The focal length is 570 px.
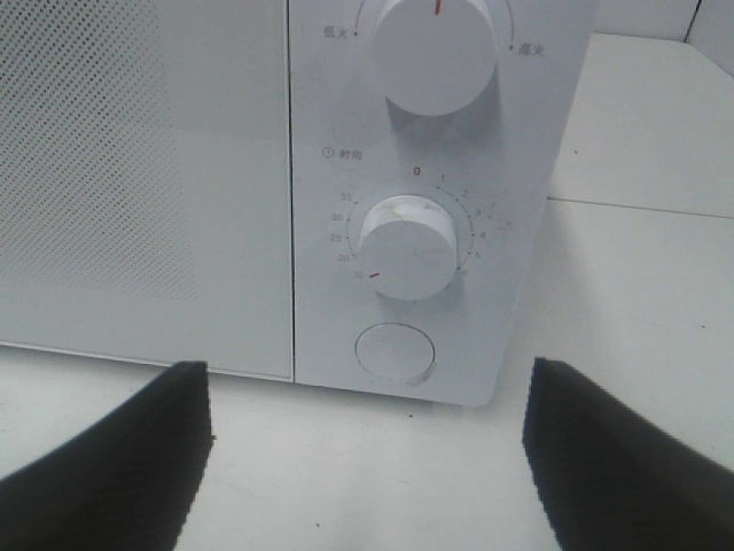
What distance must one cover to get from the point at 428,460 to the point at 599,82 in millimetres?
662

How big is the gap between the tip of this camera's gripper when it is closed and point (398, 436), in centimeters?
16.7

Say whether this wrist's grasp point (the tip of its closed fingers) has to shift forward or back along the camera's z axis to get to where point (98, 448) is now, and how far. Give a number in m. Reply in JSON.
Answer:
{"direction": "back", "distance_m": 0.038}

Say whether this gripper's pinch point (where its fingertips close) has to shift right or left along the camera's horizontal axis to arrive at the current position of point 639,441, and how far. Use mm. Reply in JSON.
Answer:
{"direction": "right", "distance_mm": 40}

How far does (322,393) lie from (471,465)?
0.081 m

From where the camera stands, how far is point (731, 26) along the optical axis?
32.75 inches

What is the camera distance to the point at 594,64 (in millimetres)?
837

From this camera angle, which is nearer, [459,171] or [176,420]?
[176,420]

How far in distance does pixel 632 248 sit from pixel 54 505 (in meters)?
0.438

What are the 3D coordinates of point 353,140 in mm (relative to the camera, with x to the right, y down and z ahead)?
(-5, -40, 203)

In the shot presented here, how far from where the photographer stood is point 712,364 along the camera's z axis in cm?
33.6

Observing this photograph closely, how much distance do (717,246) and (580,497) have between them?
1.394ft

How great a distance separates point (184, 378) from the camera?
10.5 cm

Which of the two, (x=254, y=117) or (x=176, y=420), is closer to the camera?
(x=176, y=420)

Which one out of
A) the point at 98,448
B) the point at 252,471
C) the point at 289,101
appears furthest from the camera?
the point at 252,471

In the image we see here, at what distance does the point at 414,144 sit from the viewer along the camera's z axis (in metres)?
0.201

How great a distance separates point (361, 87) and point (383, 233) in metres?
0.050

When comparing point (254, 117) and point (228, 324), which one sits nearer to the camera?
point (254, 117)

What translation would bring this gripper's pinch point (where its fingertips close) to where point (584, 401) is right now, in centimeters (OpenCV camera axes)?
(3.6, -0.6, -2.3)

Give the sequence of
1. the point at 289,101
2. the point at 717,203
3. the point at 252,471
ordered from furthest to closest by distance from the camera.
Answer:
the point at 717,203
the point at 252,471
the point at 289,101

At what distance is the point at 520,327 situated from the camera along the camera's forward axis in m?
0.350

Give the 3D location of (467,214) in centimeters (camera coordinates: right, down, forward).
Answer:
(3.8, -1.5, 21.4)

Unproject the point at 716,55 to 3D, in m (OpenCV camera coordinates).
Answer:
(0.522, -0.294, 0.862)

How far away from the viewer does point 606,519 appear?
0.088 m

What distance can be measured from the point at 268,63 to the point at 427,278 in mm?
93

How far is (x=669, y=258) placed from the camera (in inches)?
16.79

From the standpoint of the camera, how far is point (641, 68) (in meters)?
0.837
